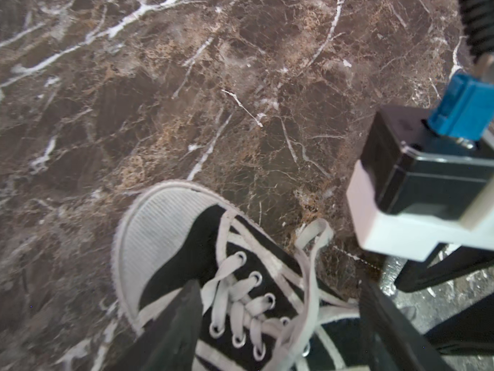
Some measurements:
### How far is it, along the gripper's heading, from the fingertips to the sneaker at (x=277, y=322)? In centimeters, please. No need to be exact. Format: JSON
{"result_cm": 2}

